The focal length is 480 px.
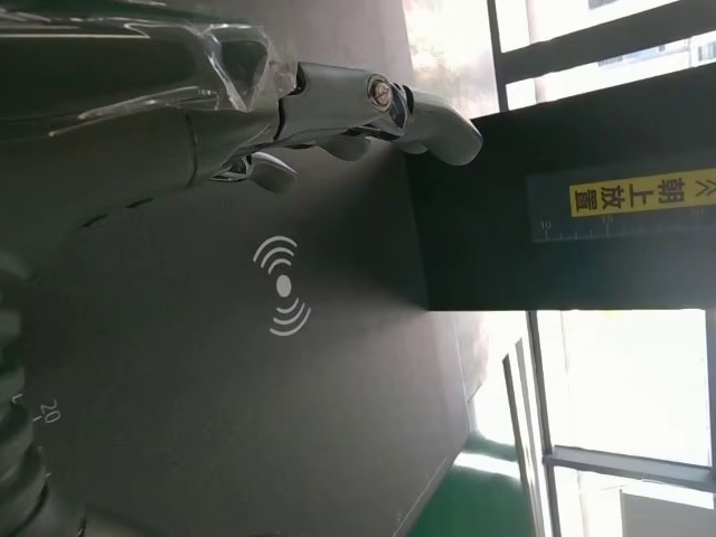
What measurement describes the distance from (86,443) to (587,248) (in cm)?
31.5

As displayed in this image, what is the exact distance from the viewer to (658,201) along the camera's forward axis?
305 millimetres

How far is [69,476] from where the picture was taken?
15.9cm

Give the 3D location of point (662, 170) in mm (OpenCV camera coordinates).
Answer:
(191, -61, 300)

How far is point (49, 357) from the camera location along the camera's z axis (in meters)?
0.157

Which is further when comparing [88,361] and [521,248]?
[521,248]

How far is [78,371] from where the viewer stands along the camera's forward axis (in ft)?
0.540

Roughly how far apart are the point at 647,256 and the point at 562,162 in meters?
0.084

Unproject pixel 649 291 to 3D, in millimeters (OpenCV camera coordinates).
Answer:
(194, 15, 319)

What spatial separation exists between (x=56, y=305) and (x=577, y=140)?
0.314 m

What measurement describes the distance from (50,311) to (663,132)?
335 mm

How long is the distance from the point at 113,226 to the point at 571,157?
28.6cm

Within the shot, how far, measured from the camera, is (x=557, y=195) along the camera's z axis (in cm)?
33.9

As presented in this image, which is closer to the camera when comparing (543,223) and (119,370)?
(119,370)

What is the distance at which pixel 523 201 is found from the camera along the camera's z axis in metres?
0.353

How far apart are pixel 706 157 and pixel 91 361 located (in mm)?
339

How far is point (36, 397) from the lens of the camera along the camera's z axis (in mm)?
152

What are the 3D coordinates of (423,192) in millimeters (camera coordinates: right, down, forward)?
(53, -62, 397)

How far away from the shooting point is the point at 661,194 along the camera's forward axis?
0.303 metres

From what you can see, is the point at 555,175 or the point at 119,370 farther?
the point at 555,175

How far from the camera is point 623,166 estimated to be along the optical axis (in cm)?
31.2
